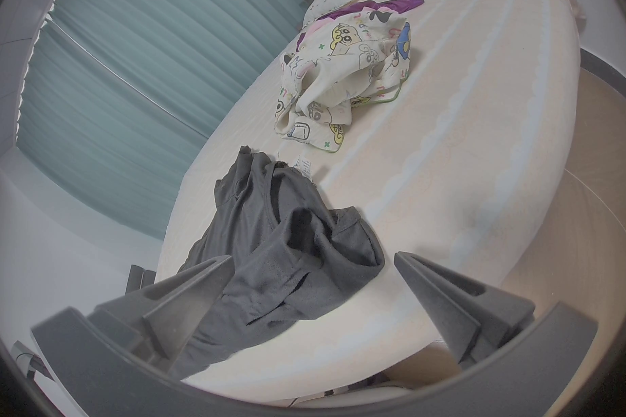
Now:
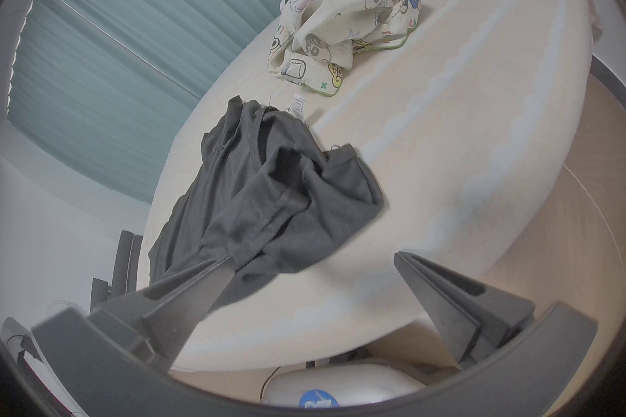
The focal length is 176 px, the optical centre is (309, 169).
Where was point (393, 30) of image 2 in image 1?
[386, 85]
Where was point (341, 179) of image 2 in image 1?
[348, 241]
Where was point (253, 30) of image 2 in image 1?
[254, 70]
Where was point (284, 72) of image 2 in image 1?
[290, 134]
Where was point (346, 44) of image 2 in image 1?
[344, 103]
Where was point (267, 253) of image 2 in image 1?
[288, 303]
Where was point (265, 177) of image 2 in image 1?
[284, 246]
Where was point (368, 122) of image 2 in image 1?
[369, 183]
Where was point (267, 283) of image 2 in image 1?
[289, 328]
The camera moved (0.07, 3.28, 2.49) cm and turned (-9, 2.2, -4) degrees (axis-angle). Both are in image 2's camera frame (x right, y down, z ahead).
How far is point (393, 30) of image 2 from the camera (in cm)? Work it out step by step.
Same point in image 1: (386, 85)
Lens distortion: too large to triangulate
Estimated depth ≈ 16.7 cm
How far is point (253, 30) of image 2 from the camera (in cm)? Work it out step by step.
Same point in image 1: (254, 70)
Lens distortion: too large to triangulate
Estimated depth ≈ 121.0 cm
